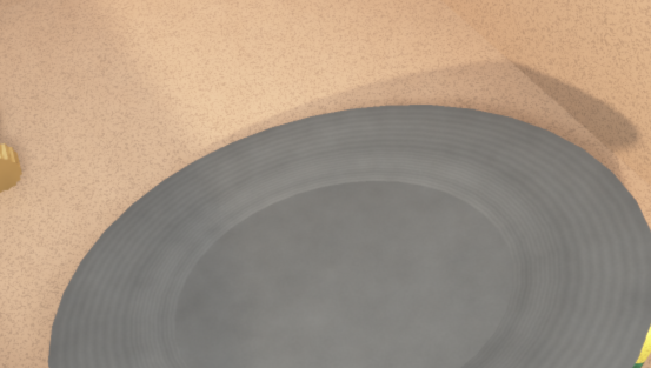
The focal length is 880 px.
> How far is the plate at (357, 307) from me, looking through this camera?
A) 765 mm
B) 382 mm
B)
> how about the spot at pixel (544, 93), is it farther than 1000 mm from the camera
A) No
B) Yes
A)
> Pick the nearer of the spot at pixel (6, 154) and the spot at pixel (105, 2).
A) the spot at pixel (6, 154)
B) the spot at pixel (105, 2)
A)
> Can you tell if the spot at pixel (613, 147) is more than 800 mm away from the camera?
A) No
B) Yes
A)
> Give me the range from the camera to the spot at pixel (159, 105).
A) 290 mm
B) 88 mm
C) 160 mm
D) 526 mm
D)
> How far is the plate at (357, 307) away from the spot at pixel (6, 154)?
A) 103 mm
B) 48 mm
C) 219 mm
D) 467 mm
C)
